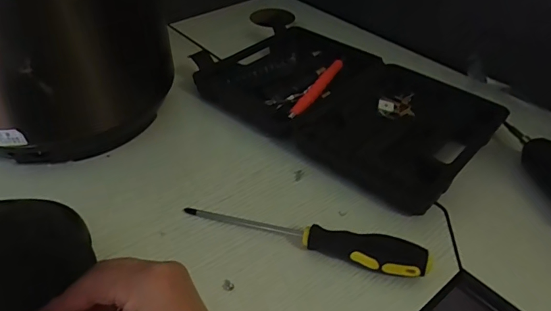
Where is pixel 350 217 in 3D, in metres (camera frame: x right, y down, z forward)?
(0.072, 0.060, 0.412)

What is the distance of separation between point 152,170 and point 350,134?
222 millimetres

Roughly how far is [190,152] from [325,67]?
229 millimetres

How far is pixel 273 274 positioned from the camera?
0.363 meters

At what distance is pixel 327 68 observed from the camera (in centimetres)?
59.0

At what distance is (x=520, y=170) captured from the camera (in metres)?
0.462

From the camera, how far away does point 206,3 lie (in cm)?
86.8

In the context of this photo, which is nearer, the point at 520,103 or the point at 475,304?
the point at 475,304

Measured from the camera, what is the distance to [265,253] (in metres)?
0.382

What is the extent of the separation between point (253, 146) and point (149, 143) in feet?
0.396

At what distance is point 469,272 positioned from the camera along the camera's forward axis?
36.5cm

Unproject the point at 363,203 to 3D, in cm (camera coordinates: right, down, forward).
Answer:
(8.7, 4.8, 42.2)

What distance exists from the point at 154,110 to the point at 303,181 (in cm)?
21.0

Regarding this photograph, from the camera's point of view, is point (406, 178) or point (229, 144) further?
point (229, 144)

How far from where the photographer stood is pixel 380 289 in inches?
13.87

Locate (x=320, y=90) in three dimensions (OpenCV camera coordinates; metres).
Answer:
(0.057, -0.081, 0.538)

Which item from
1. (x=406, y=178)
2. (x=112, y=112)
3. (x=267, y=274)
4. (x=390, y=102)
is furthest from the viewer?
(x=390, y=102)

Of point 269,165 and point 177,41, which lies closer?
point 269,165

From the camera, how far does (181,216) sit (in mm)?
411

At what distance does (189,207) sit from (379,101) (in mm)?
275

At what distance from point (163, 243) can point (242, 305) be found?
0.097 m

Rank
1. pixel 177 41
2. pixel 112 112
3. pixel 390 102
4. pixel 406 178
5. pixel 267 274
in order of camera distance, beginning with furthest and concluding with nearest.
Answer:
1. pixel 177 41
2. pixel 390 102
3. pixel 112 112
4. pixel 406 178
5. pixel 267 274

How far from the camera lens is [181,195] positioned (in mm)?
433
